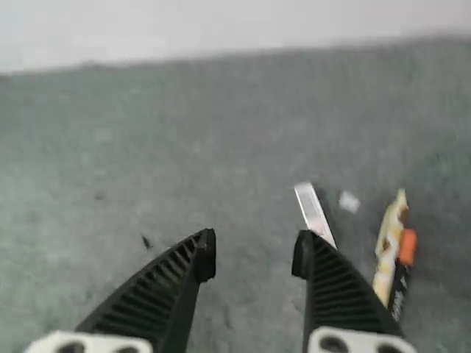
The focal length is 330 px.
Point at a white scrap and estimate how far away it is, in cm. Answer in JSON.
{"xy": [349, 201], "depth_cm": 27.5}
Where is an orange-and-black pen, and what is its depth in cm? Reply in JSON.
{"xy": [408, 247], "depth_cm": 24.1}
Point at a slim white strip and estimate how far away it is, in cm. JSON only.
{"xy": [313, 212], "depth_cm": 27.2}
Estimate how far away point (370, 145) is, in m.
0.288
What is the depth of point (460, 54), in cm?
29.6
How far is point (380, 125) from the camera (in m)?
0.292
